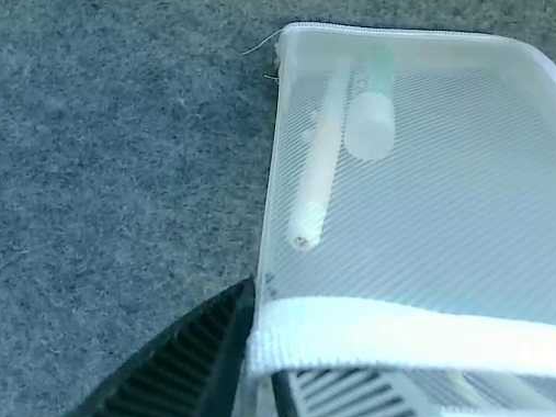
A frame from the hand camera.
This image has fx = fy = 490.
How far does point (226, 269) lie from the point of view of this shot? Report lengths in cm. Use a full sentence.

Relative to the camera, point (226, 269) sits at a depth of 29.1 cm.

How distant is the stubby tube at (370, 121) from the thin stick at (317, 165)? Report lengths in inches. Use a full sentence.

The Euclidean distance from the thin stick at (317, 165) to the stubby tube at (370, 121) measures 1.6 in.

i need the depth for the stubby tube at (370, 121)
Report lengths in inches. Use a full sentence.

The estimated depth of the stubby tube at (370, 121) from the camera is 10.4 in.

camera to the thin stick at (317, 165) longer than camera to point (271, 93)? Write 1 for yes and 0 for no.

0

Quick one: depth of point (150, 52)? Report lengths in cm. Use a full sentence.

Relative to the camera, point (150, 52) sits at a depth of 32.5 cm.

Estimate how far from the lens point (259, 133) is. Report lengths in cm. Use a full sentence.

Point (259, 133) is at a depth of 31.1 cm.

